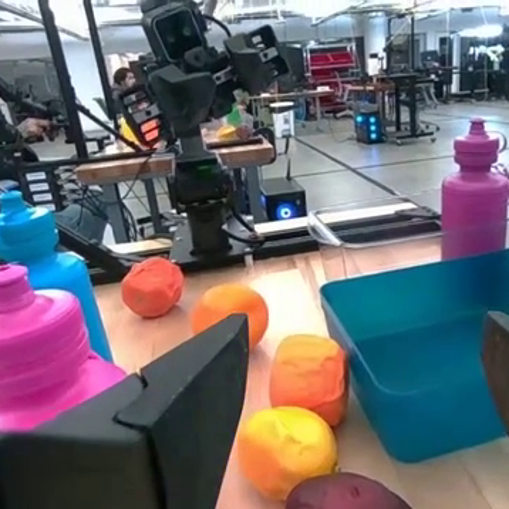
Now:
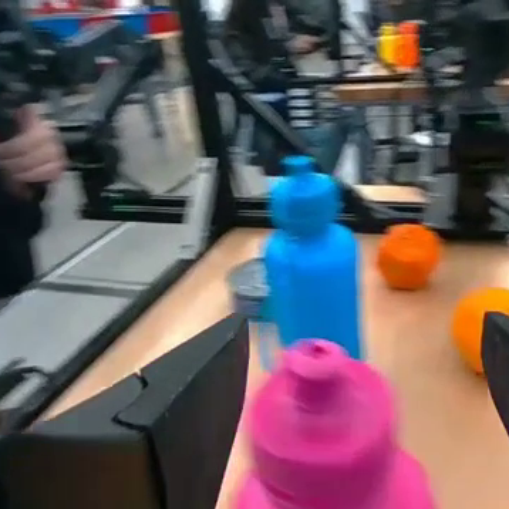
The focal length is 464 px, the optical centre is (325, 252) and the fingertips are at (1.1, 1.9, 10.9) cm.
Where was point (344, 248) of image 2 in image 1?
[70, 269]
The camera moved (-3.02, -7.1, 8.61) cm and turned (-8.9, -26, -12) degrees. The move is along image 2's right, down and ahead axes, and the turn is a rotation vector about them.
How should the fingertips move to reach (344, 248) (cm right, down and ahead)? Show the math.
In image 1: (70, 269)
Lens distortion: small
Corrected for the turn = (70, 269) rotated by (8.9, 26, 12) degrees = (309, 171)
Disparity in y = 171 − 248 = -77 px
Pixels from centre = 171 − 252 = -81 px
Depth = (focal length × move down − pixels from centre × move ahead) ÷ disparity = (464 × (-7.1) − (-81) × 8.61) ÷ (-77) = (-3294.4 − (-697.41)) ÷ (-77) = -2596.99 ÷ (-77) = 33.7 cm
Right of the camera = (x − centre x) × depth ÷ focal length = (344 − 325) × 33.7 ÷ 464 = 1.4 cm
Down from the camera = (y − centre y) × depth ÷ focal length = (248 − 252) × 33.7 ÷ 464 = -0.3 cm
From the fingertips = (right, down, depth) − fingertips = (1.4, -0.3, 33.7) − (1.1, 1.9, 10.9) = (0.3, -2.2, 22.8) cm
Between the fingers? no
